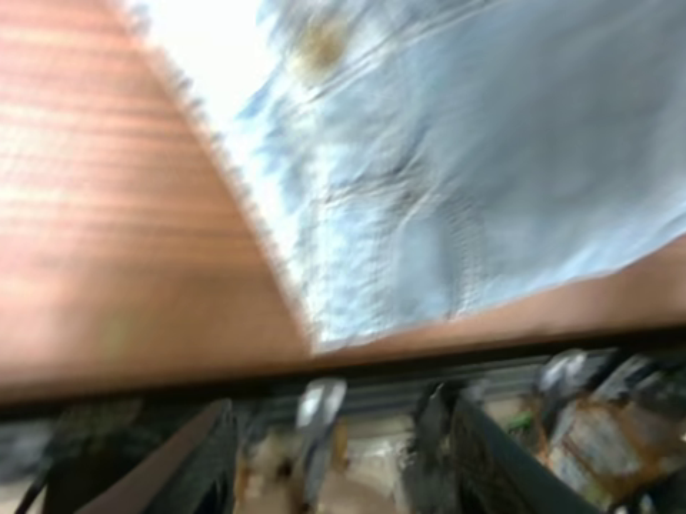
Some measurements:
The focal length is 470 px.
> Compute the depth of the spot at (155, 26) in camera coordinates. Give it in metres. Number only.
0.162
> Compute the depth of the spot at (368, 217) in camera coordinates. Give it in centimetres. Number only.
24.3
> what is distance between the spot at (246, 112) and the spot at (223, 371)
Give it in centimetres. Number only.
19.2
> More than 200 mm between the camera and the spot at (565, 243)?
Yes
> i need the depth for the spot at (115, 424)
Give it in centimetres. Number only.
27.0
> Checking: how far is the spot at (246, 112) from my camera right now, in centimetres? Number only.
19.0
